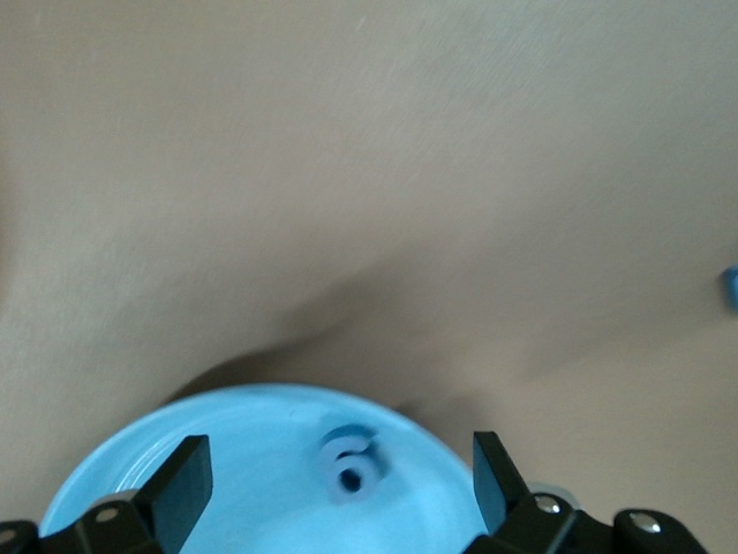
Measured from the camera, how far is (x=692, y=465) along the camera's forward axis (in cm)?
21.5

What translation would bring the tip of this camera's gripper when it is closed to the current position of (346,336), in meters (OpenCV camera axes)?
(0.000, -0.035, 0.028)

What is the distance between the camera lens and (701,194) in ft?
0.61

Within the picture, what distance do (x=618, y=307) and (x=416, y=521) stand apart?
133 millimetres

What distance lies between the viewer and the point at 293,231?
0.18 m

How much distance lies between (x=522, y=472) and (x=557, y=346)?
0.211 ft

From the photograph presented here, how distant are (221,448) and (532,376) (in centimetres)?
14.1

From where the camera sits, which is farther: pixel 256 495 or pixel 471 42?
pixel 256 495

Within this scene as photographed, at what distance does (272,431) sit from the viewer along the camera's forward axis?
19.3 centimetres

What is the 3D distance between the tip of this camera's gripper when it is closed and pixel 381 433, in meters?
0.03

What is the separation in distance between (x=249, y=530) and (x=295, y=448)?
0.05 metres

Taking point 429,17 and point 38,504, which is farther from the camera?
point 38,504

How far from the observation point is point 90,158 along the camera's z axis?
0.17 metres

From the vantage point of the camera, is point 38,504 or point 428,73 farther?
point 38,504

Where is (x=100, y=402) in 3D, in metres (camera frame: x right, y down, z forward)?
(-0.118, 0.054, 0.194)

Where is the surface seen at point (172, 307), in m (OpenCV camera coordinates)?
(-0.083, 0.012, 0.186)

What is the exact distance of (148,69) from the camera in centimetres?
16.6

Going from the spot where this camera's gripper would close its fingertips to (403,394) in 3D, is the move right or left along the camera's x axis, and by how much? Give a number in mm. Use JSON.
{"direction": "right", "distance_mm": 25}

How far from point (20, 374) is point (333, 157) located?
0.534 ft

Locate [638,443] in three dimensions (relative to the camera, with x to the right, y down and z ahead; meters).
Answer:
(0.127, 0.079, 0.211)

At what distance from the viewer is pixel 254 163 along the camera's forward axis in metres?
0.17

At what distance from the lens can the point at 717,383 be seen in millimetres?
206

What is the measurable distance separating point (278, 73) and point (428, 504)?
194 mm

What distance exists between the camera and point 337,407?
0.19 meters

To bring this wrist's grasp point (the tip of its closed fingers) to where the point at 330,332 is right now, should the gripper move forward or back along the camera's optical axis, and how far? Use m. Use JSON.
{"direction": "forward", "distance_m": 0.028}
